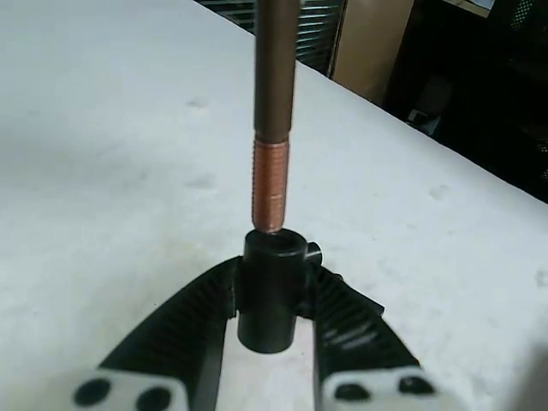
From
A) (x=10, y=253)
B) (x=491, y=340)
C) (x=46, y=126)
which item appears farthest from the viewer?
(x=46, y=126)

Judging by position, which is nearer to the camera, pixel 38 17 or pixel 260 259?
pixel 260 259

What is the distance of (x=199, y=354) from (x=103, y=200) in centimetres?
19.9

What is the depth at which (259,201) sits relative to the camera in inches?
4.18

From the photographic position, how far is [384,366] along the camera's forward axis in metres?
0.084

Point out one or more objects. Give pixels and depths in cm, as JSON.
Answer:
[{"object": "black sleeve", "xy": [271, 292], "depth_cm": 11.5}]

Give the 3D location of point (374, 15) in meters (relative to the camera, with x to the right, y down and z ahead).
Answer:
(0.262, -0.554, 1.130)

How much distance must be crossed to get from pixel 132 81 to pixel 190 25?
0.190m

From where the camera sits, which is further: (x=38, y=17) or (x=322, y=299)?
(x=38, y=17)

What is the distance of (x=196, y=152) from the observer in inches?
12.46

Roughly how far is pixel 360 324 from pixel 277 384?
119mm

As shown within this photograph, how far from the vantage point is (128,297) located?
0.210m

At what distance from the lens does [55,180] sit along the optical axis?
10.10 inches

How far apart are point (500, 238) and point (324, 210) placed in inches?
6.36

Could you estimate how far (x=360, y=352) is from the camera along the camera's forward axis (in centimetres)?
8.8

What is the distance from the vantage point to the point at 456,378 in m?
0.226

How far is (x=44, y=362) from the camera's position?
6.95 inches

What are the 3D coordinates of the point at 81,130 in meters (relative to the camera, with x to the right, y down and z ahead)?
(-0.157, -0.059, 0.301)
